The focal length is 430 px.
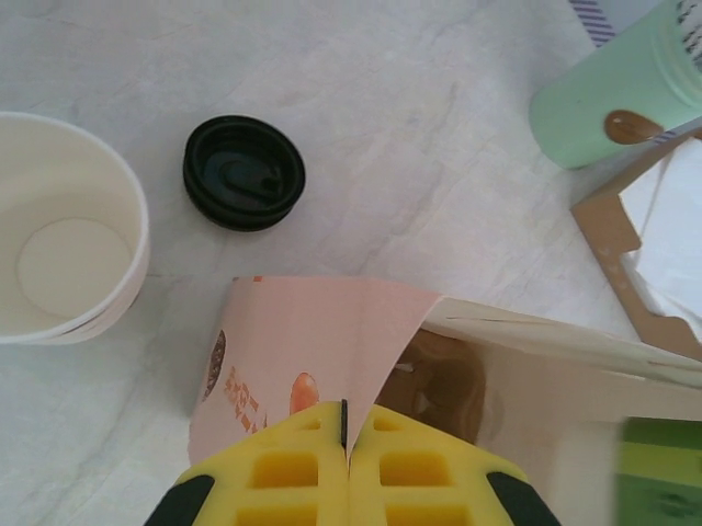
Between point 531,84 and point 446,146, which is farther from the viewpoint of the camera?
point 531,84

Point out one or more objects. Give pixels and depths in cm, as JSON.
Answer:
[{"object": "cream-lined cup", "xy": [66, 230], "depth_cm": 25.5}, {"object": "loose black lid", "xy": [244, 172], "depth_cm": 33.2}, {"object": "cardboard holder", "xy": [625, 258], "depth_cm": 45.1}]

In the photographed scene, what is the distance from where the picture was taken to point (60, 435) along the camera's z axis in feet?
0.916

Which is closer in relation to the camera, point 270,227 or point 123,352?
point 123,352

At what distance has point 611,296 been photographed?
18.85 inches

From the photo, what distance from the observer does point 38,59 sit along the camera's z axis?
0.313 metres

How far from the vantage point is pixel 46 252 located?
251 mm

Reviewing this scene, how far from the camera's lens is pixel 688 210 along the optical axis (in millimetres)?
488

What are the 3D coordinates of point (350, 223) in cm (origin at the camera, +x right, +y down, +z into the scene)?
(0.5, -3.6, 38.0)

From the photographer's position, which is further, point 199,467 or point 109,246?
point 109,246

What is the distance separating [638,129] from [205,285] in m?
0.416

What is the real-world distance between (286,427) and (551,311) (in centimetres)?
43.0

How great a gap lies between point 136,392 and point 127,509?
0.075m

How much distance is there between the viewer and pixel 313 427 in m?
0.079

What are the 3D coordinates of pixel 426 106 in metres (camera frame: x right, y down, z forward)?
(0.082, -0.159, 0.432)

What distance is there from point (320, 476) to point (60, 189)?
0.730ft

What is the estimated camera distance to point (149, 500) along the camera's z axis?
29.1 cm

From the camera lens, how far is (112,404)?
29.3cm
